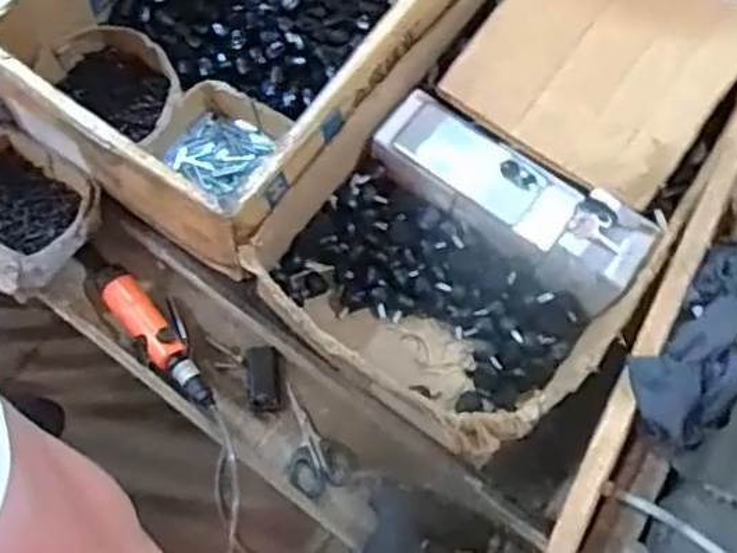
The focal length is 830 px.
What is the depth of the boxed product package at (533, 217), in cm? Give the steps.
Opposite edges: (394, 109), (635, 277)
True size ≈ 31.6 cm
Apparent size = √((635 - 394)² + (277 - 109)²) = 294 px
Depth = focal length · true size / apparent size = 830 · 31.6 / 294 = 89.2 cm
